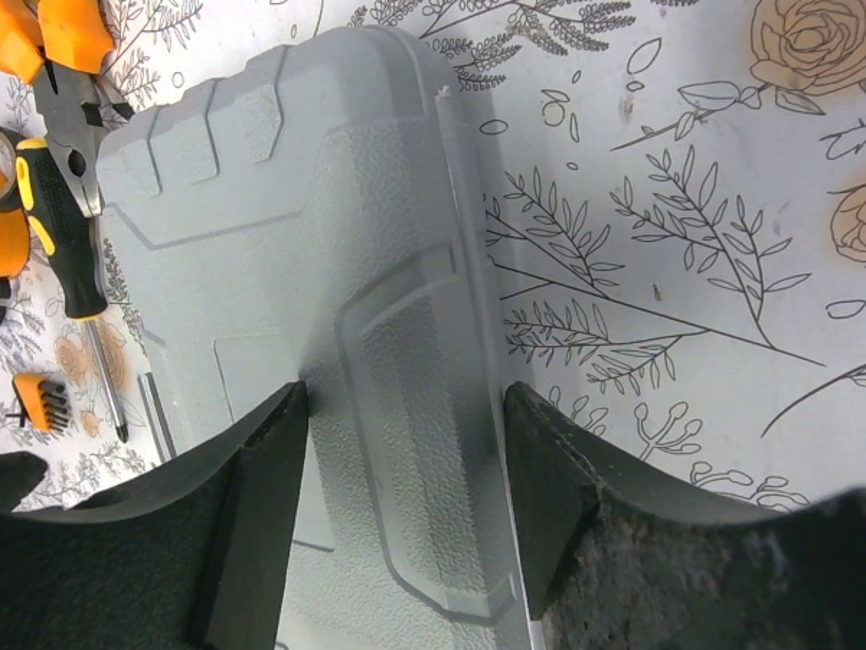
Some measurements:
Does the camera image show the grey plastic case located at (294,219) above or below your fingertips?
Above.

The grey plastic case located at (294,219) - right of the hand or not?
No.

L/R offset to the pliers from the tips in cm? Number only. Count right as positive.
-13.5

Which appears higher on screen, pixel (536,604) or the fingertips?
The fingertips.

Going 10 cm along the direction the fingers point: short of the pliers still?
Yes.

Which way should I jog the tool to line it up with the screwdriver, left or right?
left

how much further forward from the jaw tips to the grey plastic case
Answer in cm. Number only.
2.3

